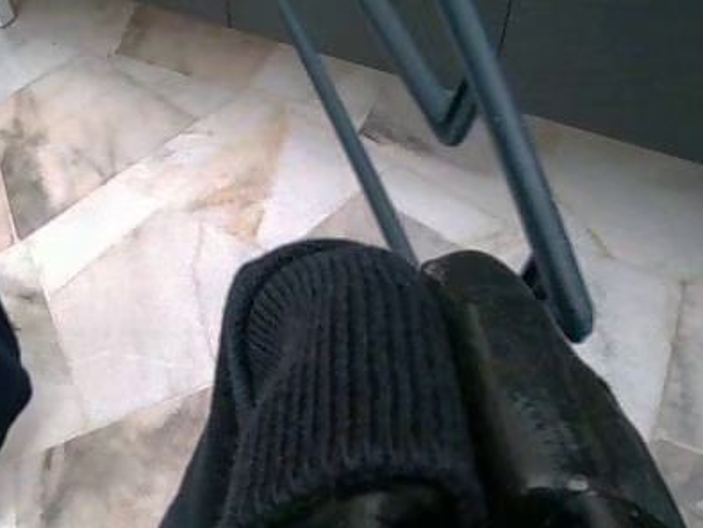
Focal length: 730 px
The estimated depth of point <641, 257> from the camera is 39.5 inches.
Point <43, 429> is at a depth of 33.4 inches.
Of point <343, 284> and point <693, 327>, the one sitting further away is point <693, 327>.
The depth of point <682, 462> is 32.7 inches.
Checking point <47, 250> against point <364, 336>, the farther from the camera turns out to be point <47, 250>.
